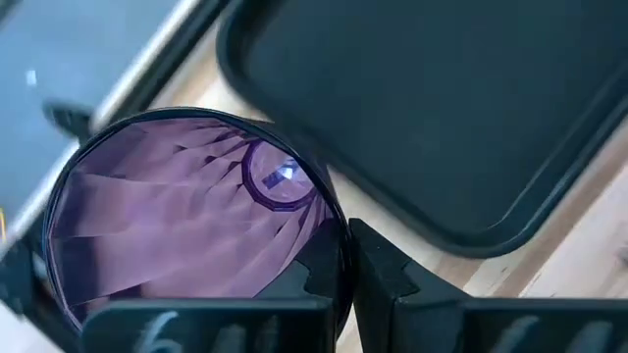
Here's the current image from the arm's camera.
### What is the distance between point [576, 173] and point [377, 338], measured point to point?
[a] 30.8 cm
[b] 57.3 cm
a

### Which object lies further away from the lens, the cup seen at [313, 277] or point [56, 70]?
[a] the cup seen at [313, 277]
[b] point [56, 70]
b

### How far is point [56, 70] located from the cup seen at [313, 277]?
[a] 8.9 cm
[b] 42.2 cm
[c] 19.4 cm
b

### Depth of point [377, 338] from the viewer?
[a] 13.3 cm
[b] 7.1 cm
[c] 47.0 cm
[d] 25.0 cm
b

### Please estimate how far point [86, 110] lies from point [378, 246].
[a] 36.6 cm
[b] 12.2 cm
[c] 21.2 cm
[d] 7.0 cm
a

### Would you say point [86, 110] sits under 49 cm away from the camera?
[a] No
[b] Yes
b

